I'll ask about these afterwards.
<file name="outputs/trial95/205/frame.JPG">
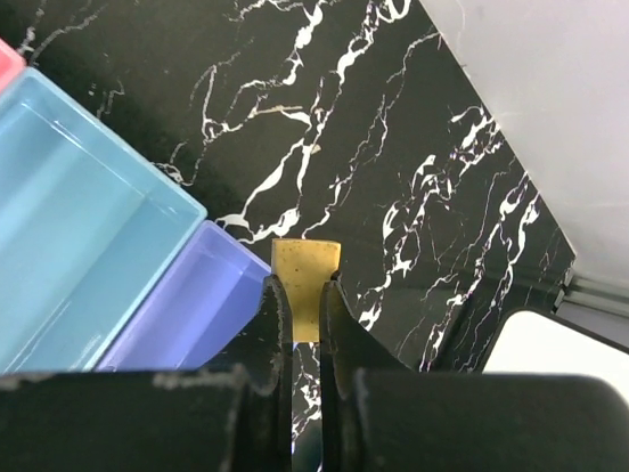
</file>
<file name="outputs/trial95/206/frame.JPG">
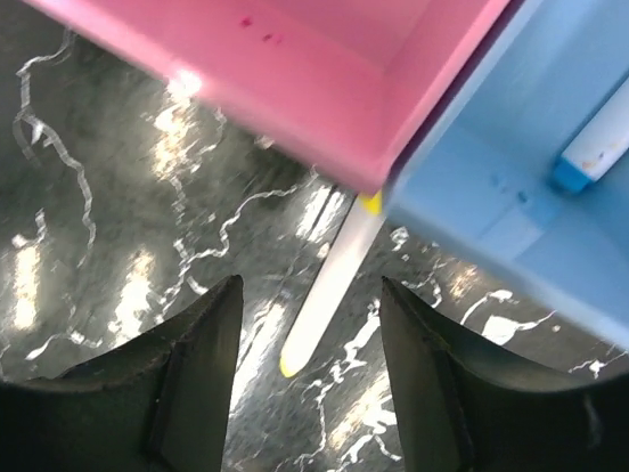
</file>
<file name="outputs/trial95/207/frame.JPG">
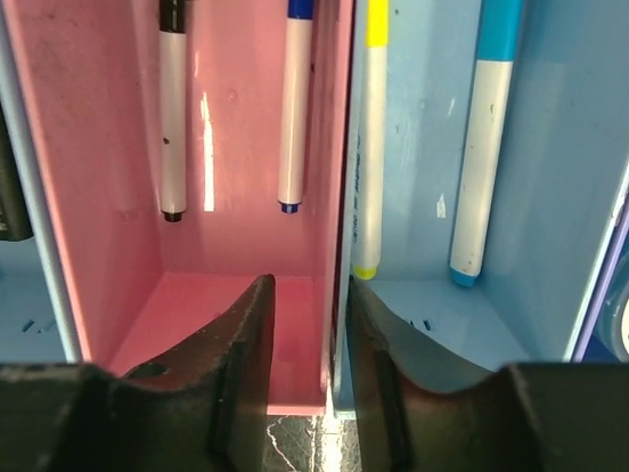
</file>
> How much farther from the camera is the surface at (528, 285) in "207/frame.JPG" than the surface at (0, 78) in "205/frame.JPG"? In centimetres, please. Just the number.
2.9
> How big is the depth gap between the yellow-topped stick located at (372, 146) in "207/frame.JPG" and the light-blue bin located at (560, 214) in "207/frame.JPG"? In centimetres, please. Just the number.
3.6
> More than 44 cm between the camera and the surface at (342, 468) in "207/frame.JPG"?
Nope
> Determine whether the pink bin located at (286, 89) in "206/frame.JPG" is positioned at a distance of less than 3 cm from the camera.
Nope
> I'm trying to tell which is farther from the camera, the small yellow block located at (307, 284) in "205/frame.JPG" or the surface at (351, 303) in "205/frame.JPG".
surface at (351, 303) in "205/frame.JPG"
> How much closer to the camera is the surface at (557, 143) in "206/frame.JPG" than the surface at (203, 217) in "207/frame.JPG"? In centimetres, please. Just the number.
5.3
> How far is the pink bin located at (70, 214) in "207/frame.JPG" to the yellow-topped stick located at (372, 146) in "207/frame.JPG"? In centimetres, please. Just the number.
10.8
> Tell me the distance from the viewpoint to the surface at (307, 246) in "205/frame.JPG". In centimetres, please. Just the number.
15.2
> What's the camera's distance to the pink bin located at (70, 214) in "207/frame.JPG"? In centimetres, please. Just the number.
12.1
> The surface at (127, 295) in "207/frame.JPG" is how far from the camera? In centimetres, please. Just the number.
15.9
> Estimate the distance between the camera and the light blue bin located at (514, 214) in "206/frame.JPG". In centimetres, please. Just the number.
9.9
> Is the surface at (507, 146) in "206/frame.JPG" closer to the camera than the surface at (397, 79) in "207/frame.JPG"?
Yep
